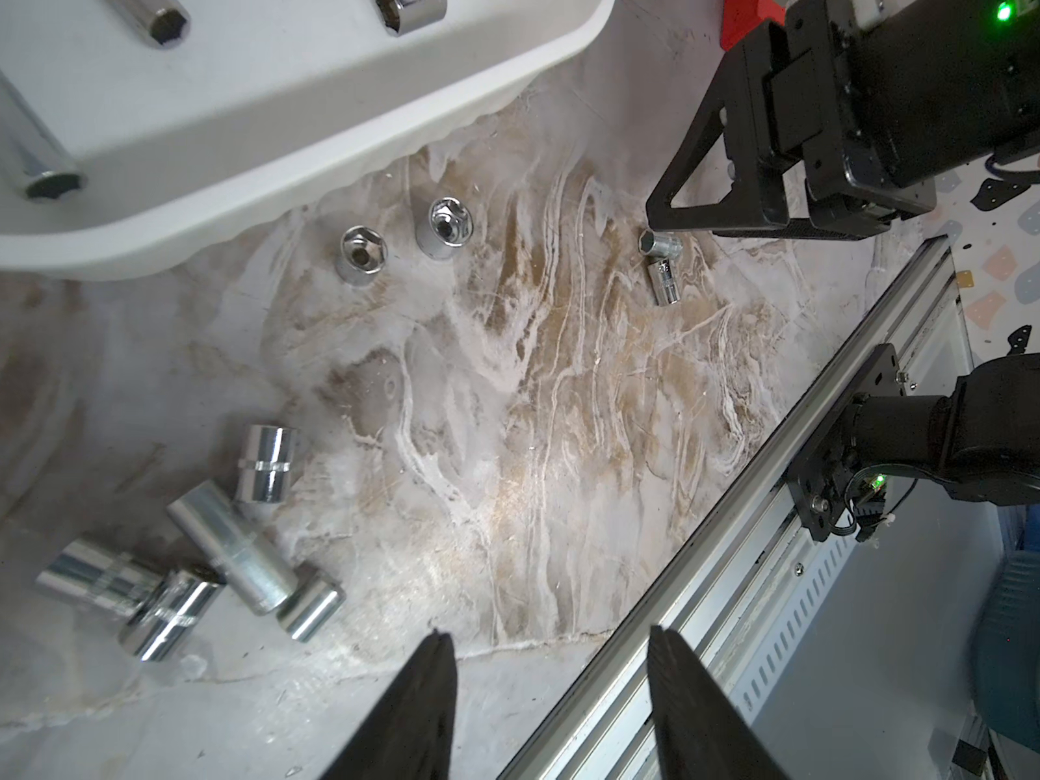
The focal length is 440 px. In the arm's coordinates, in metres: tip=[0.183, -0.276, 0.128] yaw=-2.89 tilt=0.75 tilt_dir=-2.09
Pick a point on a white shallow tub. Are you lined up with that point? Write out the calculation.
White shallow tub: at (208, 134)
Spot straight below the gripper: (409, 539)
Error right in the picture ≈ -0.073 m
Error up in the picture ≈ 0.143 m
Picture right, in the arm's axes = (cos(yaw), sin(yaw)) = (cos(-2.89), sin(-2.89)) = (-0.969, -0.249)
Picture up, in the arm's axes = (-sin(yaw), cos(yaw)) = (0.249, -0.969)
Move = error right × picture right + error up × picture up = -0.073 × (-0.969, -0.249) + 0.143 × (0.249, -0.969) = (0.106, -0.120) m
Goal = tip + move = (0.183, -0.276) + (0.106, -0.120) = (0.289, -0.396) m
Length of the move = √(0.106² + (-0.120)²) = 0.160 m
Lined up (within 0.02 m)? 0.160 ≥ 0.02, so no
